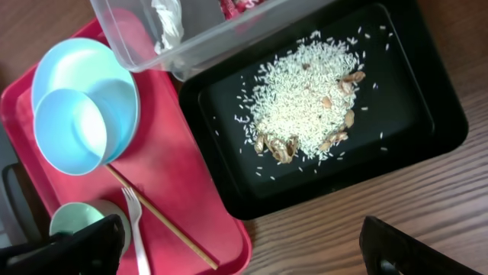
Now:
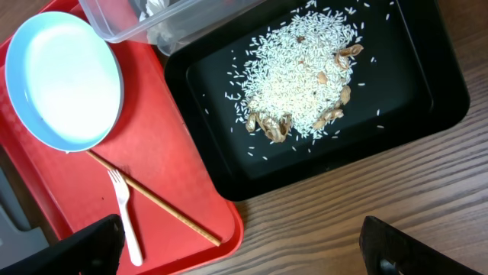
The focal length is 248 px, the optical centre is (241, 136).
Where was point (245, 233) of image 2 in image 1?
[253, 252]
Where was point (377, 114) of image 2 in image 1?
[381, 136]
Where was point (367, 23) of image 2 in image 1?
[368, 52]
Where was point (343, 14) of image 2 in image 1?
[345, 43]
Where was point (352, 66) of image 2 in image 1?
[355, 92]
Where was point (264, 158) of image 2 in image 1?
[272, 178]
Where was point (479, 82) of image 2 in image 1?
[478, 107]
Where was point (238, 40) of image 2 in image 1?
[247, 66]
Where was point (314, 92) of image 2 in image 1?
[319, 116]
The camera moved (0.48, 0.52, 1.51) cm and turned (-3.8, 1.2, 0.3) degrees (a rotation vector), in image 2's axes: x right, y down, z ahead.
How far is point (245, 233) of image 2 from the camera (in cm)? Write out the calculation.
Same point in image 1: (253, 252)
Lens distortion: small
With the camera's turn undone = (253, 252) rotated by (3.8, -1.2, -0.3) degrees = (248, 232)
Shift in x = 248 - 245 = 3 px, too small to triangulate
Estimated depth ≈ 34.4 cm
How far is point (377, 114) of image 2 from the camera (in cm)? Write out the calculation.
Same point in image 1: (381, 136)
Lens distortion: small
With the camera's turn undone = (381, 136) rotated by (3.8, -1.2, -0.3) degrees = (374, 119)
Shift in y = 119 - 114 = 5 px, too small to triangulate
Estimated depth ≈ 27.8 cm
